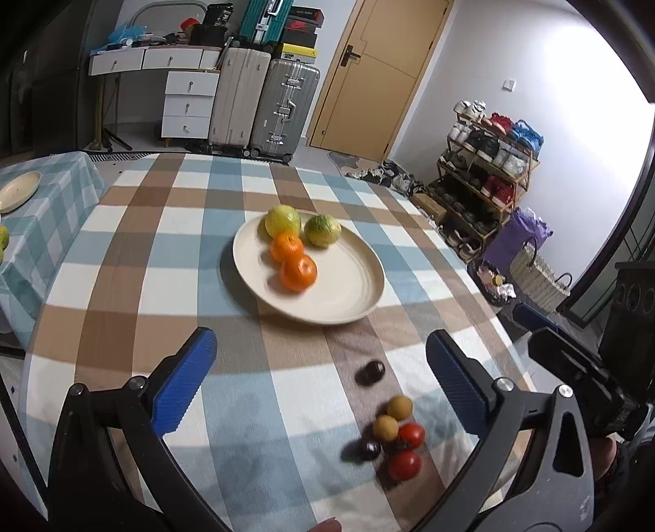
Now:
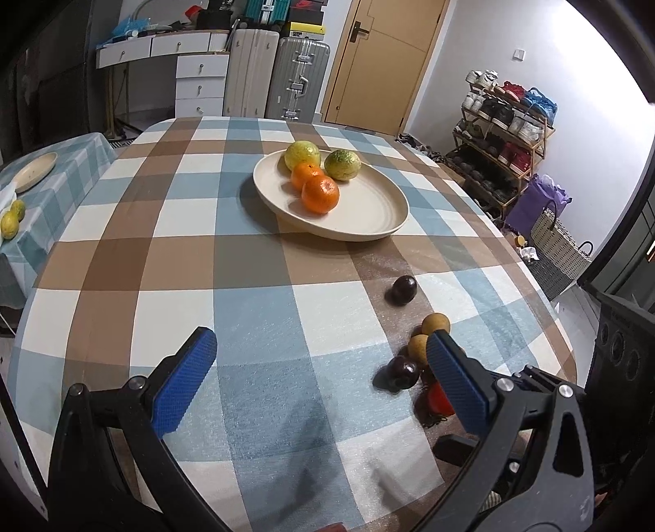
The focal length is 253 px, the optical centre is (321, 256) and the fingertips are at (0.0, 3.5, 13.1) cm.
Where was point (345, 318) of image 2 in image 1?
[318, 401]
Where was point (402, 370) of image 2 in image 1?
[366, 449]
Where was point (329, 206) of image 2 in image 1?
[306, 285]
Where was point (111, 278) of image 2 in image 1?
[103, 357]
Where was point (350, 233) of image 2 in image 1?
[326, 320]
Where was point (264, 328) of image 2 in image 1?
[248, 413]
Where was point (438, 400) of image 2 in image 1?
[397, 467]
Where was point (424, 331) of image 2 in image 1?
[388, 412]
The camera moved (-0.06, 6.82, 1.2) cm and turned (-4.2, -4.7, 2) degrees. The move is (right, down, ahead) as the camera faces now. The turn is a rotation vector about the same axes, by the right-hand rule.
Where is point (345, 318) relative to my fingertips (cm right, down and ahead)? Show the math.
Same point in image 1: (318, 401)
Lens distortion: too large to triangulate
Estimated depth: about 20.2 cm
Right of the camera: about 2.0 cm
Down from the camera: about 5.1 cm
Offset = (right, down, depth) - fingertips = (2.0, 5.1, 20.2) - (0.0, 3.5, 13.1) = (2.0, 1.6, 7.1) cm
Between the fingers? no
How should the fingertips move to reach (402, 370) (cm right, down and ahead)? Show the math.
Same point in image 1: (366, 449)
Lens distortion: too large to triangulate
Estimated depth: about 15.6 cm
Right of the camera: about 5.7 cm
Down from the camera: about 7.9 cm
Offset = (right, down, depth) - fingertips = (5.7, 7.9, 15.6) - (0.0, 3.5, 13.1) = (5.7, 4.4, 2.5) cm
Between the fingers? no
